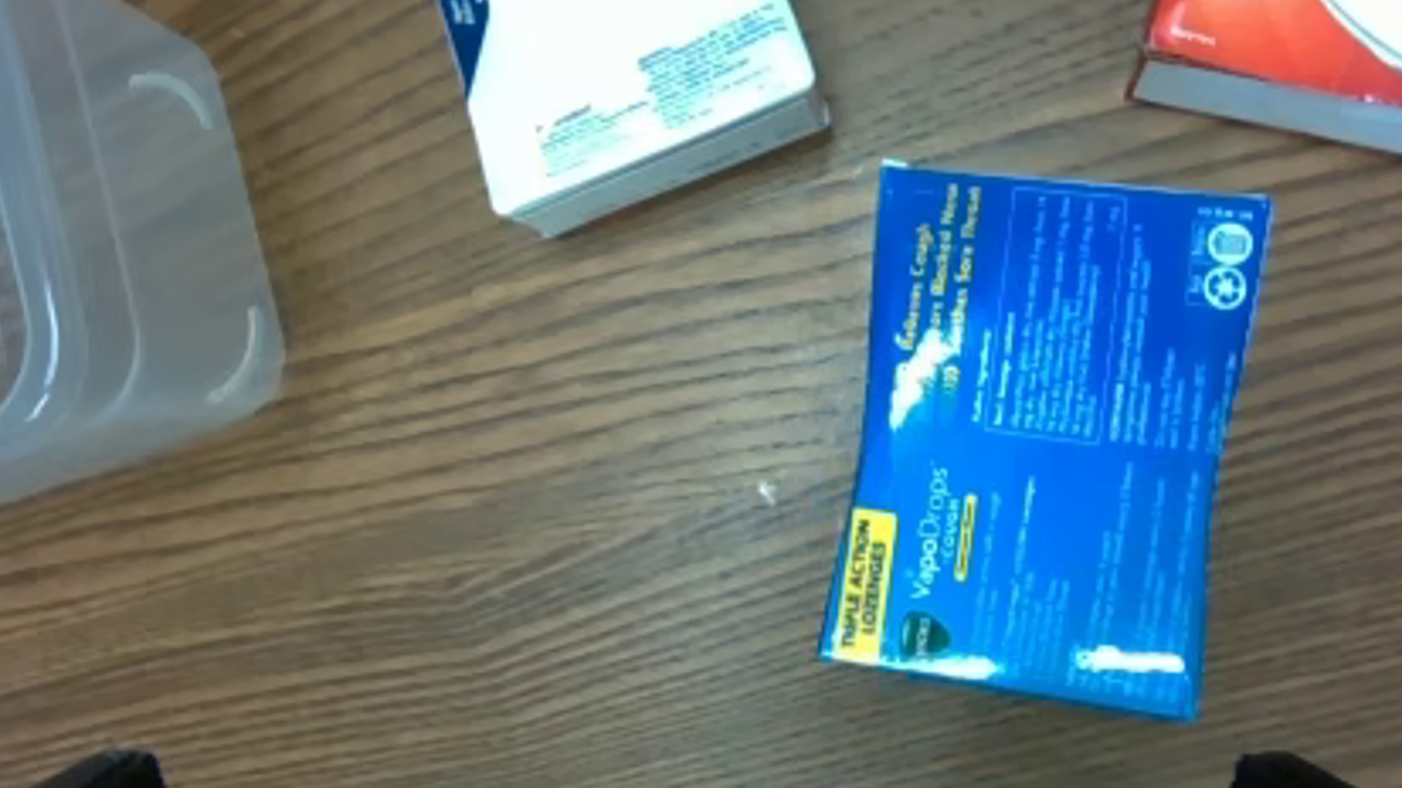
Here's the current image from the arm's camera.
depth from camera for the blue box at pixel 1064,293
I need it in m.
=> 0.233 m
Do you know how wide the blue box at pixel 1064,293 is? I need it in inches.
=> 2.8 in
